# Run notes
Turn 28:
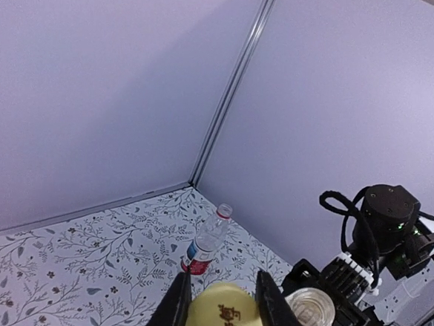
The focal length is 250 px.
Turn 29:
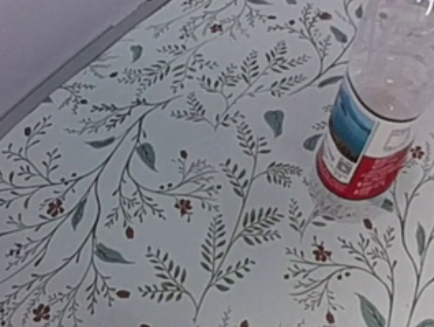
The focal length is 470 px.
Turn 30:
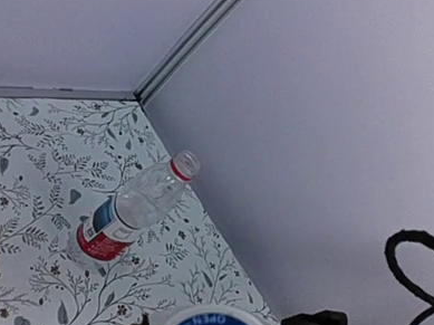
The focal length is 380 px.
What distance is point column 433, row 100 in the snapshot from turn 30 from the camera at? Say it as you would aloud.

fifty-eight centimetres

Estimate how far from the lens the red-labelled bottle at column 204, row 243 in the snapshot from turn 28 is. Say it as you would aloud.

fifty-two centimetres

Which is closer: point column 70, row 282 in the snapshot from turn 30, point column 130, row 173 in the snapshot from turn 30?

point column 70, row 282 in the snapshot from turn 30

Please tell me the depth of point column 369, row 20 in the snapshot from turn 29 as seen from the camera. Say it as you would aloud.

twenty-four centimetres

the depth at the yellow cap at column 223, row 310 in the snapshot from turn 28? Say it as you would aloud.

eight centimetres

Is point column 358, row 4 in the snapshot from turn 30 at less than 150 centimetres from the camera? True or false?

true

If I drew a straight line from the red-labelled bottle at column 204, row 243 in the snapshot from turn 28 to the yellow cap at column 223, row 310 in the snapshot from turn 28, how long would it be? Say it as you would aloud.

forty-six centimetres

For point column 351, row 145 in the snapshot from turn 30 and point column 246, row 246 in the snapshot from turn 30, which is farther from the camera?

point column 246, row 246 in the snapshot from turn 30

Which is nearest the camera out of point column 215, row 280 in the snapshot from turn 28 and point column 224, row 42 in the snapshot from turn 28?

point column 215, row 280 in the snapshot from turn 28

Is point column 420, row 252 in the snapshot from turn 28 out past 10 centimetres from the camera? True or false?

true

